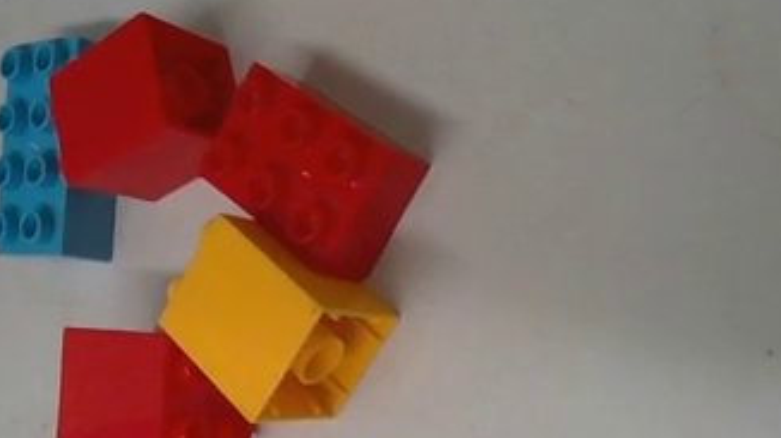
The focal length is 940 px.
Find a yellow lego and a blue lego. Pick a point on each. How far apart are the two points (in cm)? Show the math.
Yellow lego: at (283, 338), depth ≈ 20.3 cm
Blue lego: at (44, 219), depth ≈ 26.6 cm
Offset across the image ≈ 8.1 cm
Depth offset = 26.6 - 20.3 = 6.3 cm
Straight-line distance = √(offset across the image² + depth offset²) = √(8.1² + 6.3²) = 10.3 cm
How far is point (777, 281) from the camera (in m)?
0.178
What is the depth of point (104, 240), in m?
0.278
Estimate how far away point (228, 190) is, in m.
0.230
